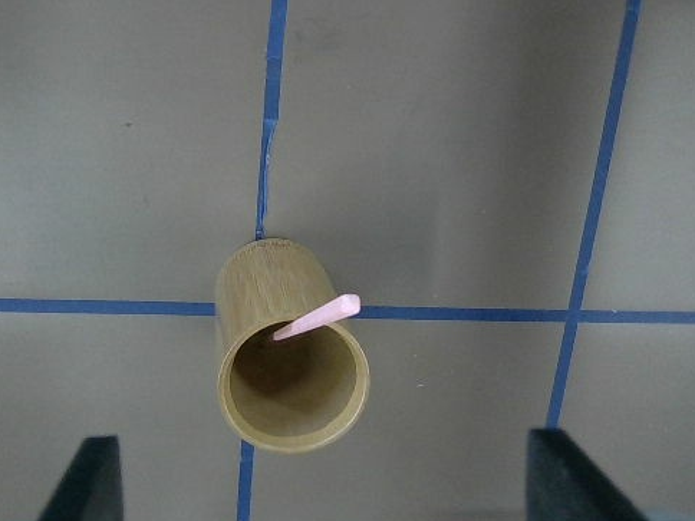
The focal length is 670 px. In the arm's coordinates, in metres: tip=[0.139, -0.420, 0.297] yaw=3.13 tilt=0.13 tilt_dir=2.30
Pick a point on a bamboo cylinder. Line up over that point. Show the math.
Bamboo cylinder: pixel (293, 392)
Where the gripper would land: (250, 202)
Error right in the picture ≈ 0.020 m
Error up in the picture ≈ -0.108 m
Picture right, in the arm's axes = (cos(yaw), sin(yaw)) = (cos(3.13), sin(3.13)) = (-1.000, 0.012)
Picture up, in the arm's axes = (-sin(yaw), cos(yaw)) = (-0.012, -1.000)
Move = error right × picture right + error up × picture up = 0.020 × (-1.000, 0.012) + (-0.108) × (-0.012, -1.000) = (-0.019, 0.108) m
Target = tip + move = (0.139, -0.420) + (-0.019, 0.108) = (0.120, -0.312) m
Distance to move = √((-0.019)² + 0.108²) = 0.110 m
Lined up before the move (within 0.02 m)? 0.110 ≥ 0.02, so no
